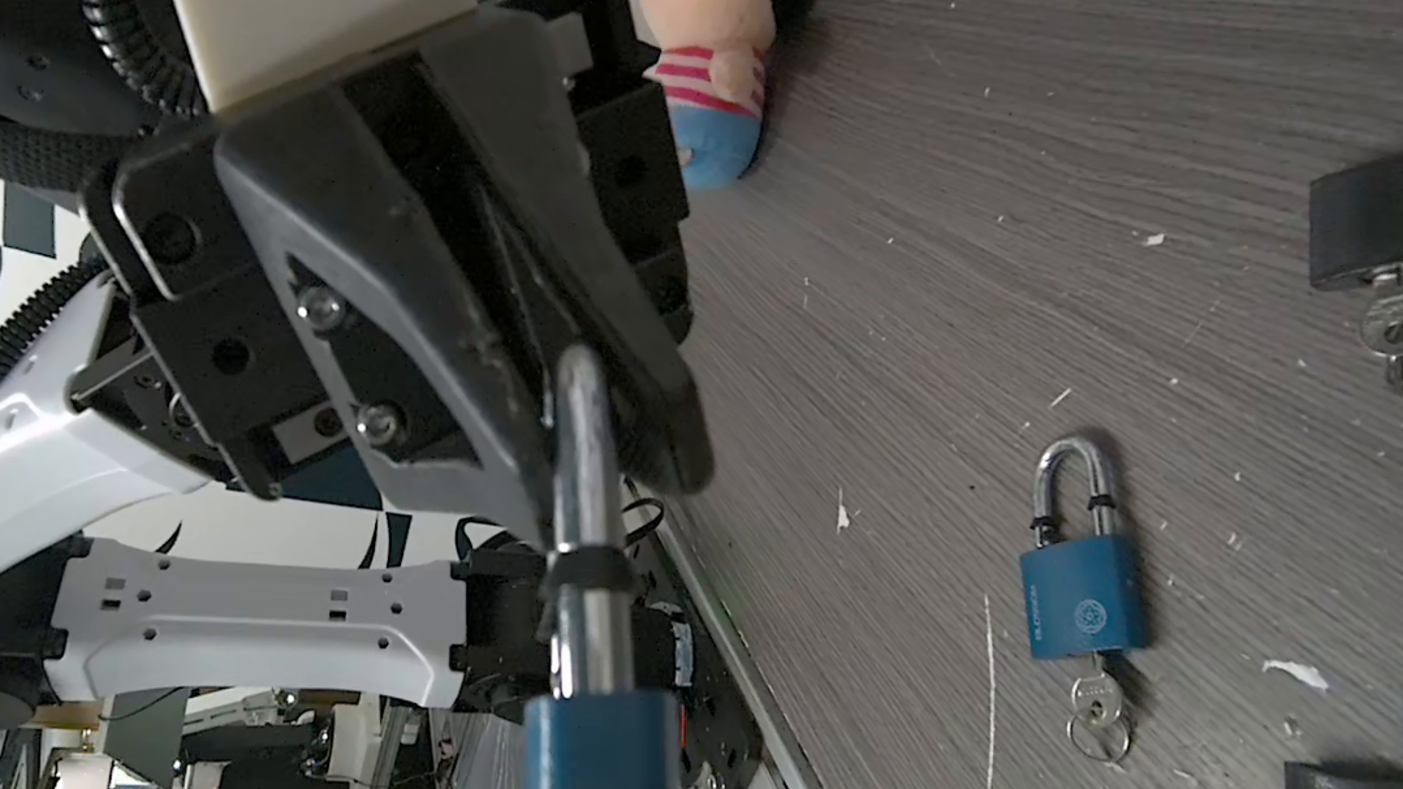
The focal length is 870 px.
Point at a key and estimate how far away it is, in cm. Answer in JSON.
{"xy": [1097, 708], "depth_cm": 28.4}
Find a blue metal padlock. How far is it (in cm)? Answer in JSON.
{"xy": [1080, 573], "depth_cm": 28.7}
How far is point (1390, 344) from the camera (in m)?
0.224
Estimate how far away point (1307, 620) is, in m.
0.237
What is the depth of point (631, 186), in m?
0.169
